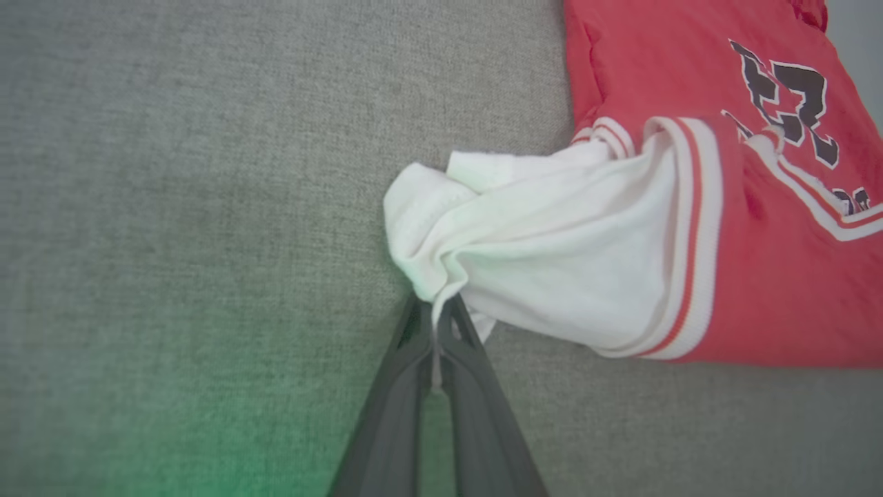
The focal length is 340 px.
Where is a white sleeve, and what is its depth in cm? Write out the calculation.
Location: (532, 233)
Edge pixels: (396, 262), (668, 239)
Apparent span = √((668 − 396)² + (262 − 239)²) = 273 px
Real span ≈ 7.2 cm
Distance from the camera = focal length × real span / apparent span = 340 × 7.2 / 273 = 9.0 cm
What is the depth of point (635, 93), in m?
0.123
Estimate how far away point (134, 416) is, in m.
0.070
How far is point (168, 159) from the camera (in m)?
0.085
